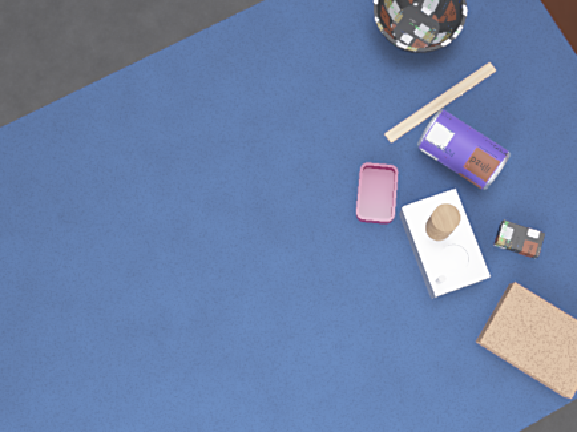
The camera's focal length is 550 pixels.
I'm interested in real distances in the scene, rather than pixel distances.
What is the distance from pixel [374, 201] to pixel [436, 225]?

139 mm

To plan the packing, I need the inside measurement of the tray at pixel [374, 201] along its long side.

80 mm

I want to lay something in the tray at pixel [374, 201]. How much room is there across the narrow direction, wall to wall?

49 mm

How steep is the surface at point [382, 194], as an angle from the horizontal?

0°

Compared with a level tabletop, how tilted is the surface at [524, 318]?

0°

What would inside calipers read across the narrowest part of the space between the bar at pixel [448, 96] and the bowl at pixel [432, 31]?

62 mm

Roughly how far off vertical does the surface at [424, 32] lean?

90°

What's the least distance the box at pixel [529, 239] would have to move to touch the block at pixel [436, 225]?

35 mm

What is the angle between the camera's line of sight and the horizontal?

75°

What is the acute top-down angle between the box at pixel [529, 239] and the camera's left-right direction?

20°

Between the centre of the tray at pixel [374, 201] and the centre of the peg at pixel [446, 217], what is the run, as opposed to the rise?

104 mm

